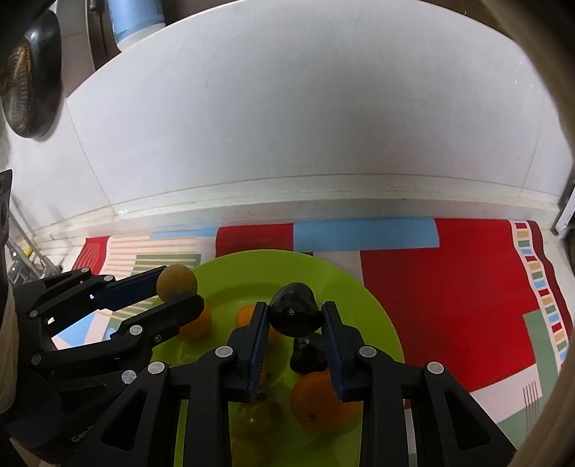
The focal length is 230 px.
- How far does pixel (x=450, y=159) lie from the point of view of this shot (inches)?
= 7.3
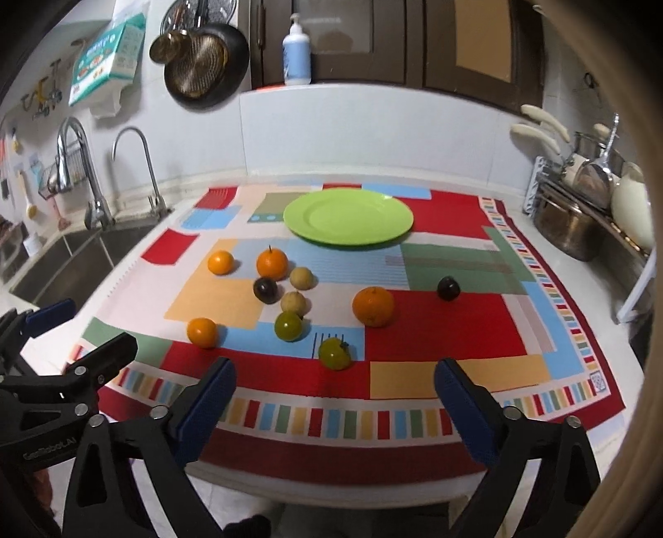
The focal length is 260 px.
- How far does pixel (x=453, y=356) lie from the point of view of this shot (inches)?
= 8.8
